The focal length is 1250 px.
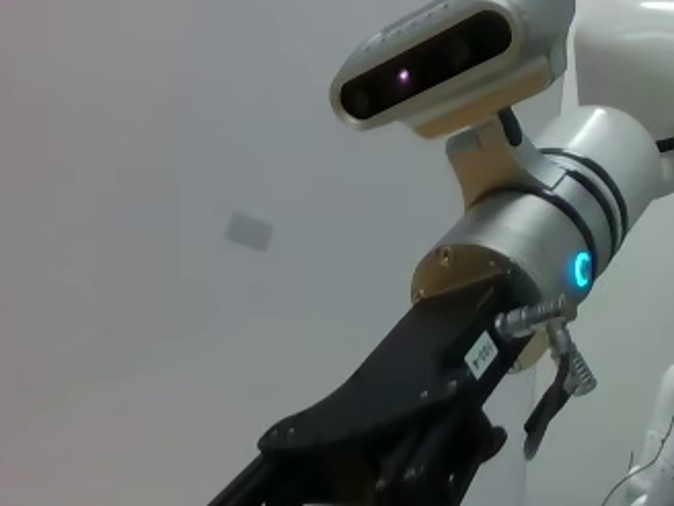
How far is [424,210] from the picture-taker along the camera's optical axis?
0.850 metres

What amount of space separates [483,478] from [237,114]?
0.991ft

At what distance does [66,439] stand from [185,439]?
8.8 cm

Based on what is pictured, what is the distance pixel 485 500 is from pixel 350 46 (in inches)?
12.71

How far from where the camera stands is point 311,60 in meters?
0.863

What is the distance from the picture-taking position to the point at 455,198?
84.6cm

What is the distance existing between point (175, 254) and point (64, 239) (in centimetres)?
8.2

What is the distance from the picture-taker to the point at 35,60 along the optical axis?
0.898 m

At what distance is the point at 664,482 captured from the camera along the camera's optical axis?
195.7 cm

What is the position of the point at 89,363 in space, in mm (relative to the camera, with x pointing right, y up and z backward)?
(-176, -79, -895)

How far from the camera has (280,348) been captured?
86.9 centimetres

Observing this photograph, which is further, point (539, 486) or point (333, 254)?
point (539, 486)

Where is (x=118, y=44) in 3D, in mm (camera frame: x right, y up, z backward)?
(-153, 146, -888)

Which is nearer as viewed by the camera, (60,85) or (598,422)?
(60,85)

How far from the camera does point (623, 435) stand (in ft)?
8.508

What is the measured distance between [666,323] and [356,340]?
6.062 ft

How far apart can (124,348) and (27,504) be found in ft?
0.443

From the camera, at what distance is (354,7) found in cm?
85.8

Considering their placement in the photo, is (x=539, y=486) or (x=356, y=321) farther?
(x=539, y=486)

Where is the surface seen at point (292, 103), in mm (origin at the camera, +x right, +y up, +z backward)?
(-30, 103, -866)

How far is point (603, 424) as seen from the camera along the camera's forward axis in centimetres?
260.2
